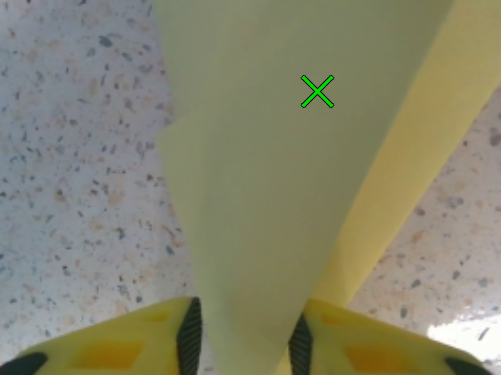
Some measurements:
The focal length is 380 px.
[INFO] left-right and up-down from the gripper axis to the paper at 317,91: Right 0.02 m / up 0.05 m.
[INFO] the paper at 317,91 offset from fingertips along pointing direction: 0.04 m.
